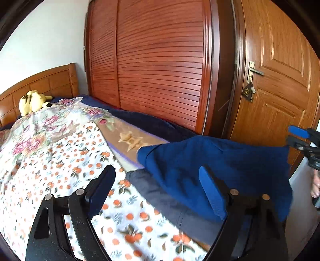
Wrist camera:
1. Depth of the bed sheet near (60, 177) from the viewer?
(A) 21.3 centimetres
(B) 12.6 centimetres
(C) 7.5 centimetres
(D) 35.8 centimetres
D
2. Depth of the dark grey cloth near (160, 198) from the viewer?
(A) 15.0 centimetres
(B) 79.1 centimetres
(C) 45.4 centimetres
(D) 26.1 centimetres
D
3. Depth of the louvred wardrobe near (160, 70) from the viewer?
(A) 57.9 centimetres
(B) 31.8 centimetres
(C) 105.6 centimetres
A
4. Depth of the point at (87, 39) from the viewer?
(A) 555.8 centimetres
(B) 96.1 centimetres
(C) 172.5 centimetres
(D) 309.6 centimetres
B
5. Depth of the point at (251, 117) from the viewer?
(A) 78.3 centimetres
(B) 39.5 centimetres
(C) 19.9 centimetres
A
6. Depth of the point at (230, 66) from the viewer?
(A) 12.8 centimetres
(B) 55.2 centimetres
(C) 26.6 centimetres
B
7. how far apart the louvred wardrobe near (160, 70) and the dark grey cloth near (160, 198)
(A) 203.0 centimetres
(B) 87.9 centimetres
(C) 57.8 centimetres
(D) 133.6 centimetres
C
8. Distance from the bed sheet near (60, 177) to the point at (87, 39)?
(A) 150.8 centimetres
(B) 265.9 centimetres
A
